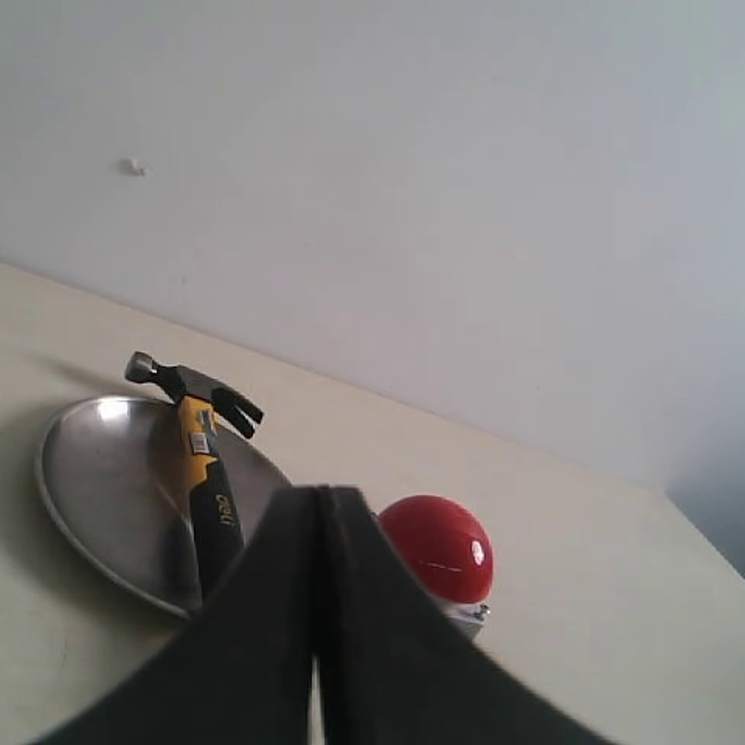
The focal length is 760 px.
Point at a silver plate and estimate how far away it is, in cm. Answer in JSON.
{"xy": [107, 466], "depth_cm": 49.2}
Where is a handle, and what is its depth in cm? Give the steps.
Position in the image: (218, 539)
Edges: (190, 498), (232, 492)
Size in pixels = √((232 − 190)² + (498 − 492)²) = 42 px
True size ≈ 2.6 cm
Depth = focal length × true size / size in pixels = 760 × 2.6 / 42 = 47.0 cm
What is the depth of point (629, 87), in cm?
70.2
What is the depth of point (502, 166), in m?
0.718
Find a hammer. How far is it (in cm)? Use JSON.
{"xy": [200, 396], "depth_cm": 56.8}
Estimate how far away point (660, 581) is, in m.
0.814
